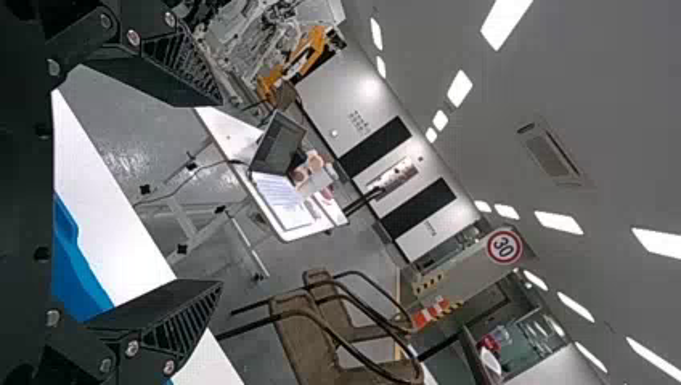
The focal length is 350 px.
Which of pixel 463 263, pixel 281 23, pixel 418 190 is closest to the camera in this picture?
pixel 281 23

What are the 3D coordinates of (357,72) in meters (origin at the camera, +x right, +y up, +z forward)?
(0.269, 2.808, 8.280)

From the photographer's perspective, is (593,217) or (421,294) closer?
(593,217)

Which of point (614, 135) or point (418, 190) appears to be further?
point (418, 190)

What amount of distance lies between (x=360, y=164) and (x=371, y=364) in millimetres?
7829

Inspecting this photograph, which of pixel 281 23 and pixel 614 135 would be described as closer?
pixel 614 135

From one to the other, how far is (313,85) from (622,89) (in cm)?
669.6

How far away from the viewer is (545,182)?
180.60 inches

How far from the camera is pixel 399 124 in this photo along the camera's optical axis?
8.66 meters

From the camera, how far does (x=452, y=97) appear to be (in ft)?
18.52

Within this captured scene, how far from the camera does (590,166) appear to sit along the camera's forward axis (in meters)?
3.40

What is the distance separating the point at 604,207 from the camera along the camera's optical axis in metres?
3.65

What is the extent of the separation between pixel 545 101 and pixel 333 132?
5603mm

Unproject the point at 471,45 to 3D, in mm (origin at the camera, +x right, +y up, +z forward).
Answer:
(1474, 1712, 4081)

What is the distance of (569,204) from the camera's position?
171.90 inches

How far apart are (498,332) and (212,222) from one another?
4.886 ft

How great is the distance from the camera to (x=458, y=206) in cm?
919.9

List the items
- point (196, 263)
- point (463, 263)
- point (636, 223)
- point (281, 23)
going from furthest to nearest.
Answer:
point (463, 263) → point (281, 23) → point (636, 223) → point (196, 263)

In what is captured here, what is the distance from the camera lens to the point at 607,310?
17.814ft

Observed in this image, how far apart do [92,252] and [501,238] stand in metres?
4.84

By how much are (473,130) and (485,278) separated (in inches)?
138.92

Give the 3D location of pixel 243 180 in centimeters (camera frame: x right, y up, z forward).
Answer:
(-33.1, 3.4, 112.3)

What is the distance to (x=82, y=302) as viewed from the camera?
29.0 centimetres
